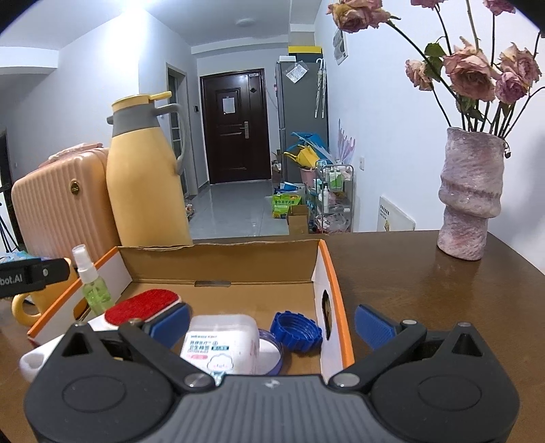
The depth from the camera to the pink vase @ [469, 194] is 13.0 inches.
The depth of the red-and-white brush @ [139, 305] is 10.0 inches.
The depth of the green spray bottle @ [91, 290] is 9.1 inches.
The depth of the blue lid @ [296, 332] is 9.7 inches.
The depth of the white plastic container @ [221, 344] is 7.5 inches.
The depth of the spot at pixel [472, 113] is 10.4 inches.
